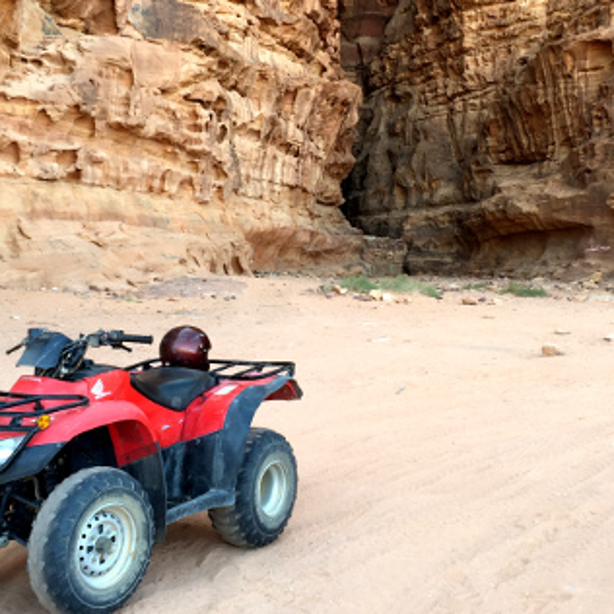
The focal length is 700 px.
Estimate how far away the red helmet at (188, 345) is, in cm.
332.0
